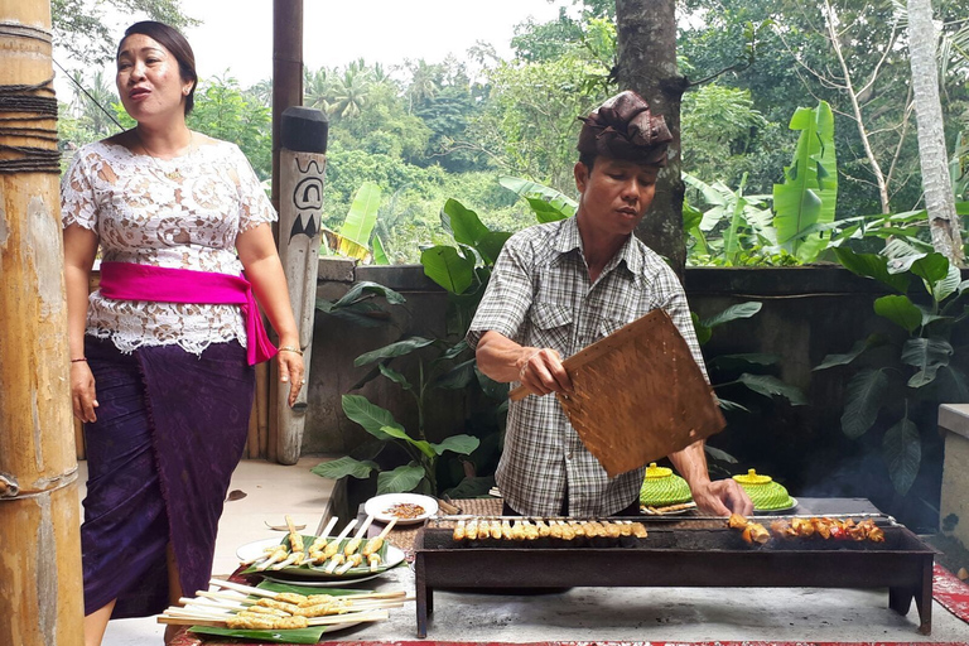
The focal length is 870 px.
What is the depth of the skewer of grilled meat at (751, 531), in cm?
218.8
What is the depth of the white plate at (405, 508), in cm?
389.1
